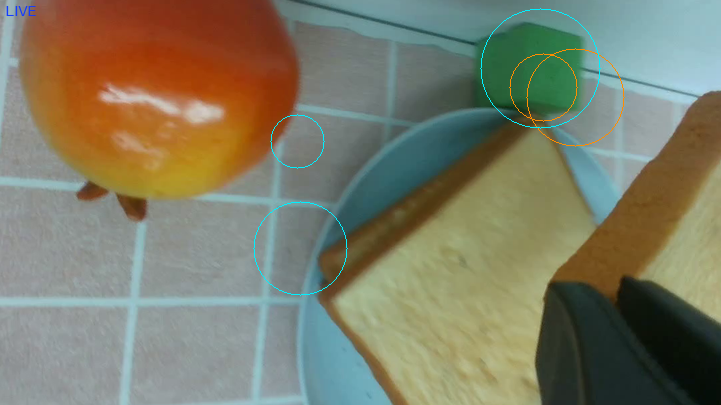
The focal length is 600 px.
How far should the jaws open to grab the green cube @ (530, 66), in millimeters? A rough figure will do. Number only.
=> 50
